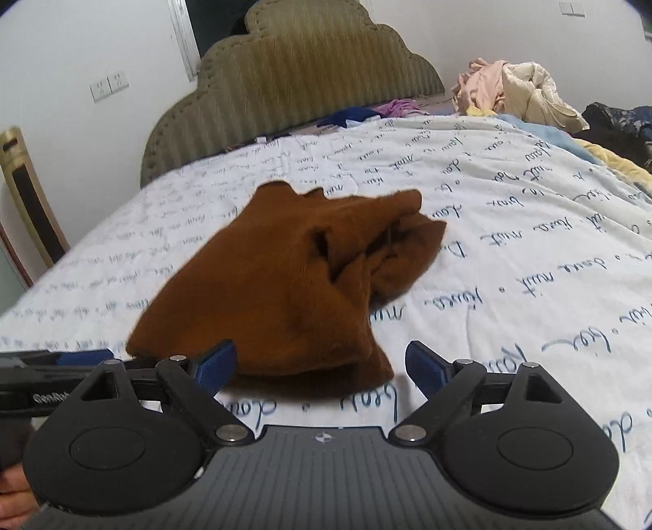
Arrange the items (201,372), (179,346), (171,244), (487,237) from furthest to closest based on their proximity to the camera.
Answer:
(171,244) > (487,237) > (179,346) > (201,372)

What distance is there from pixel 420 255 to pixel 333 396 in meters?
0.131

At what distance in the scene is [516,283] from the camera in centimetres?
19.6

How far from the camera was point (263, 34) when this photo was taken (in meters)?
1.134

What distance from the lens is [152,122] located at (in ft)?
3.541

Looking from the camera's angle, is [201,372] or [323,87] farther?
[323,87]

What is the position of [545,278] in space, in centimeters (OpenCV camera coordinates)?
(17.3, 0.5, 18.9)

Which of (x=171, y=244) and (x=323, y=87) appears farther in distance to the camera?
(x=323, y=87)

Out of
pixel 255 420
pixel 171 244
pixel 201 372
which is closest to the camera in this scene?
pixel 201 372

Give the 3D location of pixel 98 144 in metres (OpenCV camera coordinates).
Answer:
(-0.973, -0.556, 0.968)

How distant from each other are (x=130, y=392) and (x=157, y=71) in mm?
1491

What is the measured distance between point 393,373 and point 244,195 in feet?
1.387

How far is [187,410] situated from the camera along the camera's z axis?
0.063 metres

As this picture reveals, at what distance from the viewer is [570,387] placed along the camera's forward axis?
118 mm

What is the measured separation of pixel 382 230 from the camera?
22.0cm

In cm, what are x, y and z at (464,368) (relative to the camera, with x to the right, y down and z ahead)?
(4.6, 3.1, 8.6)

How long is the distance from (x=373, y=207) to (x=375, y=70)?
1.826m

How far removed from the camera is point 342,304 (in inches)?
5.84

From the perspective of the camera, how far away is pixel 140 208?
0.589m

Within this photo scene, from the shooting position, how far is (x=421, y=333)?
19.1 centimetres

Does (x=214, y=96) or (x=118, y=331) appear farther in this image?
(x=214, y=96)

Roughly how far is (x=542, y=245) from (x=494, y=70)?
3.319ft

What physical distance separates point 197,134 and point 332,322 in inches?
53.03
